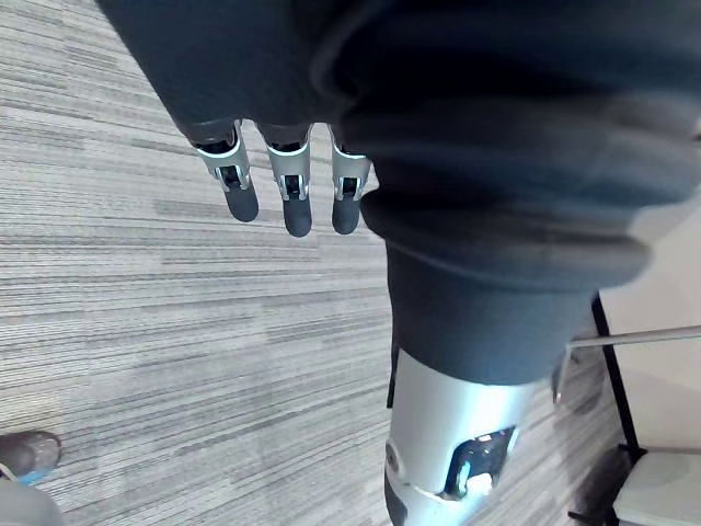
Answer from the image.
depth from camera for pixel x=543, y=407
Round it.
112 cm
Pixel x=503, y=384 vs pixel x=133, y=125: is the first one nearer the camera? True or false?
true
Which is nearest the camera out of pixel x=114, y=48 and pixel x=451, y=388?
pixel x=451, y=388
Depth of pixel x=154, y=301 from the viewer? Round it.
56 cm
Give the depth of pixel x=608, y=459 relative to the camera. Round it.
131 cm
